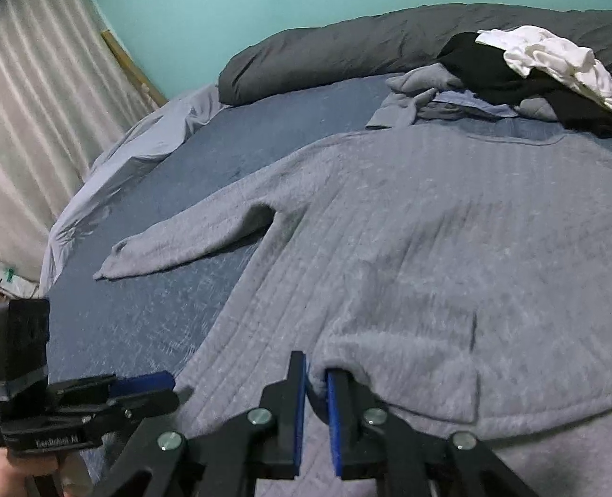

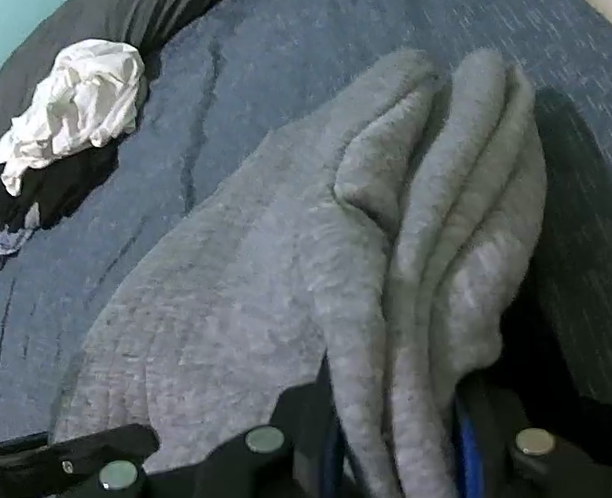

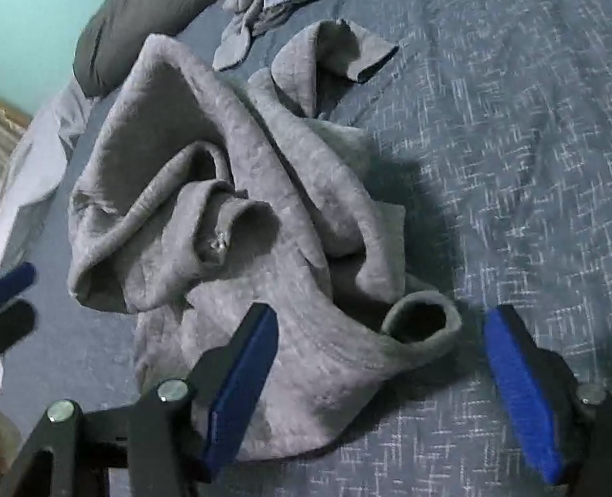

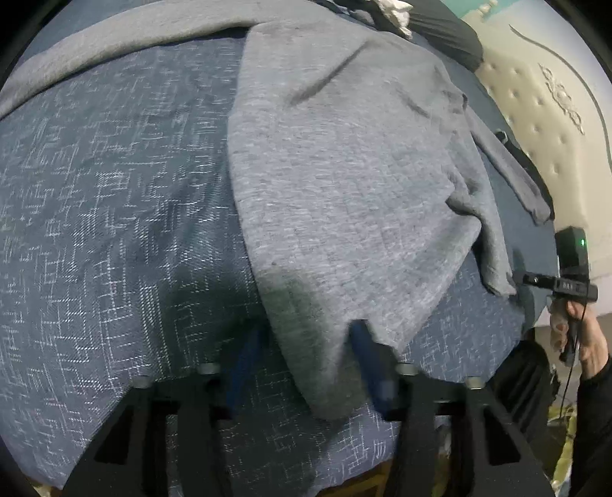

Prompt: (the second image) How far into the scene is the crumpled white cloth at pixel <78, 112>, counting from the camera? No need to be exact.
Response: around 28 inches

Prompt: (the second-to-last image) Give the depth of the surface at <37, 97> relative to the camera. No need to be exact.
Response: around 63 inches

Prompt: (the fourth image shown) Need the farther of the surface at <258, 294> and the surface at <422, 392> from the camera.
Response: the surface at <258, 294>

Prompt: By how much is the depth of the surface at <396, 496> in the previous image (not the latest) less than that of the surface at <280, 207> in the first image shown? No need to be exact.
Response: 5 inches

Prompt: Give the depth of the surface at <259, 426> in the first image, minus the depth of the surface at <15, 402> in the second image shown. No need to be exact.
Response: -18 inches

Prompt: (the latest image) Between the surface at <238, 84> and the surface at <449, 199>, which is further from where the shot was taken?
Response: the surface at <449, 199>

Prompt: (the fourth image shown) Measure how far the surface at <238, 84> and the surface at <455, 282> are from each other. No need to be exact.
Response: around 11 inches

